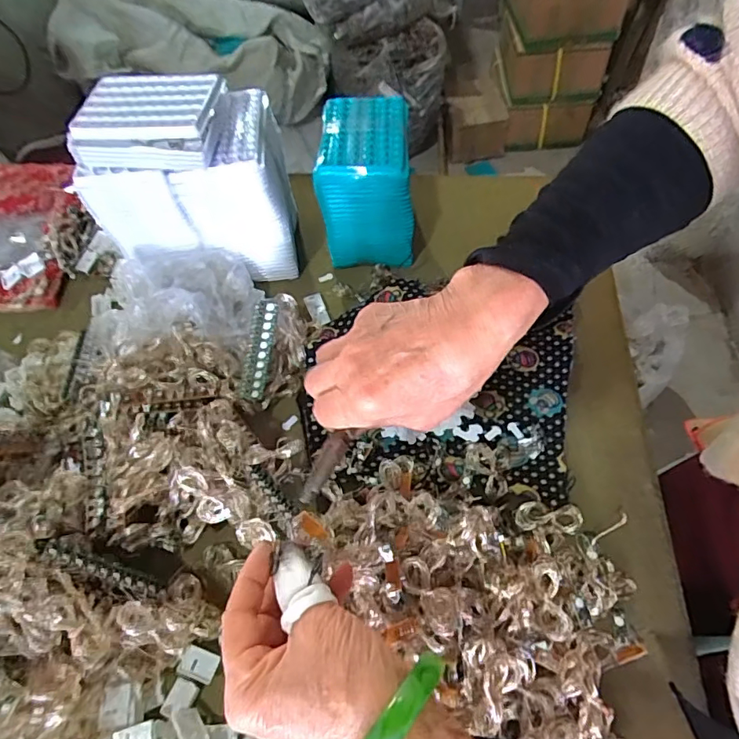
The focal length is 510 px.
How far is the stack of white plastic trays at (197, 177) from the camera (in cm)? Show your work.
Opposite edges: (72, 180), (289, 182)
Physical size ≈ 23.1 cm
Size in pixels = sqrt((289 - 72)^2 + (182 - 180)^2) = 217 px
Depth = focal length * physical size / size in pixels = 510 * 23.1 / 217 = 54.3 cm
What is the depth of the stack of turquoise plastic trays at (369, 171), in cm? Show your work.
Opposite edges: (358, 97), (367, 265)
Physical size ≈ 19.1 cm
Size in pixels = sqrt((367 - 358)^2 + (265 - 97)^2) = 168 px
Depth = focal length * physical size / size in pixels = 510 * 19.1 / 168 = 58.0 cm
